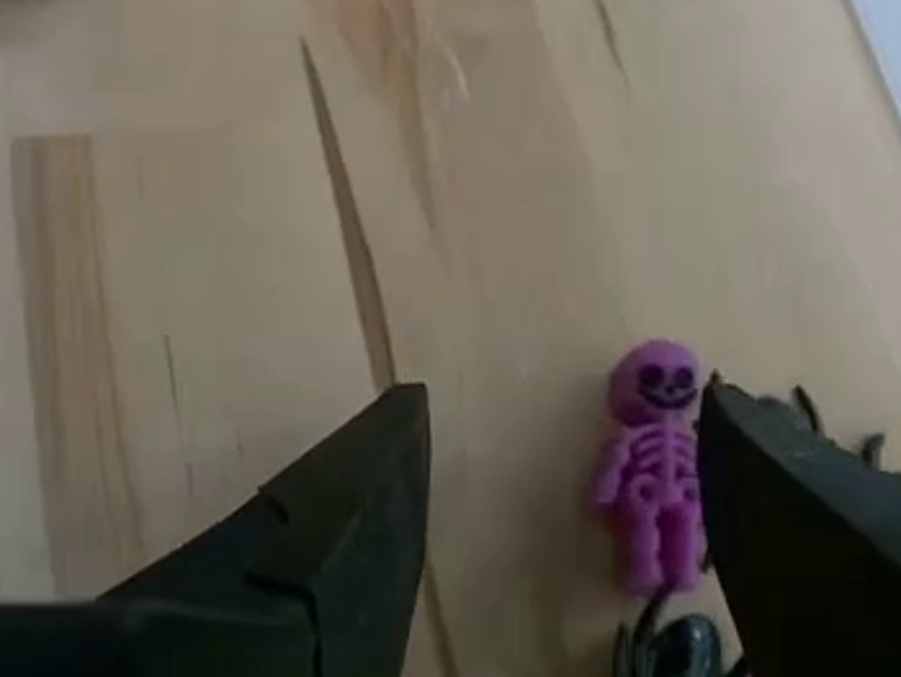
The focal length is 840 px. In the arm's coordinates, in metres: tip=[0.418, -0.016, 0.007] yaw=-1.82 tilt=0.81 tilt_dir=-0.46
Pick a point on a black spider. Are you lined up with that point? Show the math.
Black spider: at (675, 670)
Going straight down, the gripper lands at: (552, 462)
Error right in the picture ≈ 0.016 m
Error up in the picture ≈ -0.028 m
Picture right, in the arm's axes = (cos(yaw), sin(yaw)) = (cos(-1.82), sin(-1.82)) = (-0.247, -0.969)
Picture up, in the arm's axes = (-sin(yaw), cos(yaw)) = (0.969, -0.247)
Move = error right × picture right + error up × picture up = 0.016 × (-0.247, -0.969) + (-0.028) × (0.969, -0.247) = (-0.031, -0.009) m
New position = tip + move = (0.418, -0.016) + (-0.031, -0.009) = (0.387, -0.025) m
Distance to move = √((-0.031)² + (-0.009)²) = 0.032 m
Lined up (within 0.02 m)? 0.032 ≥ 0.02, so no
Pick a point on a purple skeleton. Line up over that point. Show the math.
Purple skeleton: at (650, 464)
Going straight down, the gripper lands at: (552, 462)
Error right in the picture ≈ 0.012 m
Error up in the picture ≈ -0.002 m
Picture right, in the arm's axes = (cos(yaw), sin(yaw)) = (cos(-1.82), sin(-1.82)) = (-0.247, -0.969)
Picture up, in the arm's axes = (-sin(yaw), cos(yaw)) = (0.969, -0.247)
Move = error right × picture right + error up × picture up = 0.012 × (-0.247, -0.969) + (-0.002) × (0.969, -0.247) = (-0.005, -0.011) m
New position = tip + move = (0.418, -0.016) + (-0.005, -0.011) = (0.413, -0.027) m
Distance to move = √((-0.005)² + (-0.011)²) = 0.012 m
Lined up before moving (within 0.02 m)? 0.012 < 0.02, so yes
